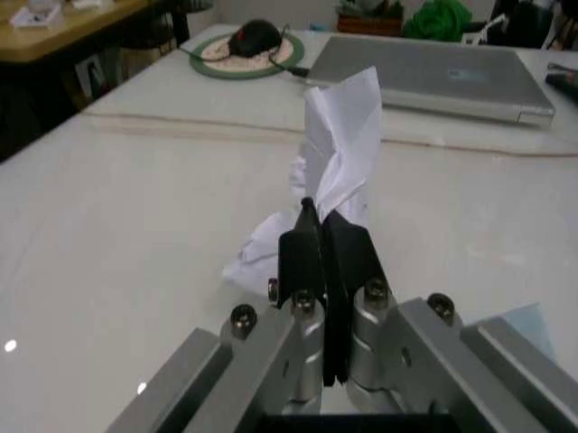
- what depth is the crumpled white tissue at 339,158 at
Measure in mm.
- 159 millimeters
- what depth is the surface at 556,252 at
Measure in mm.
- 231 millimeters
- what depth is the surface at 539,136 at
Measure in mm.
- 334 millimeters
- what depth is the surface at 354,168 at
Measure in mm.
- 159 millimeters
- what depth is the surface at 331,114 at
Measure in mm.
- 164 millimeters
